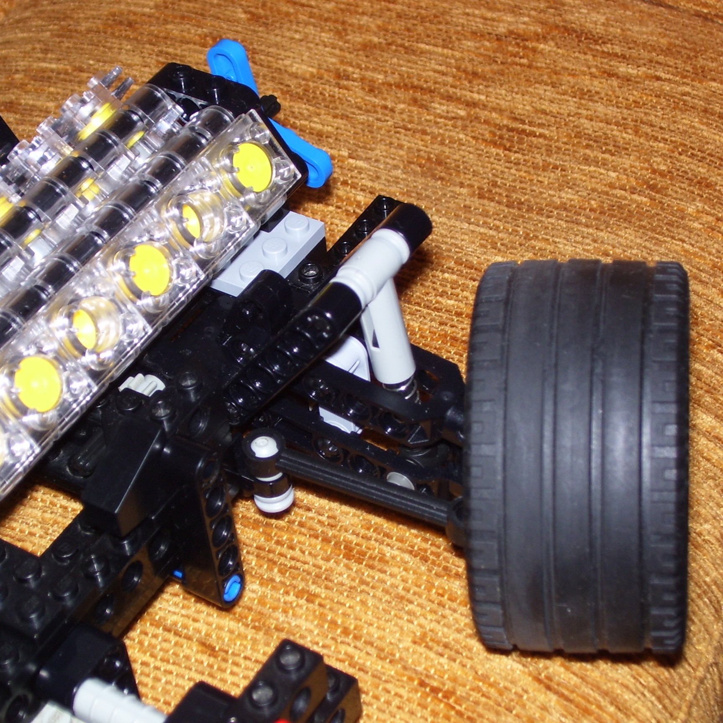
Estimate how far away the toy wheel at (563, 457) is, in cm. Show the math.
Opposite edges: (576, 259), (576, 653)
Real span ≈ 6.9 cm
Span in the image = 653 − 259 = 394 px
Focal length ≈ 1950 px
Distance from the camera = focal length × real span / span in the image = 1950 × 6.9 / 394 = 34.1 cm
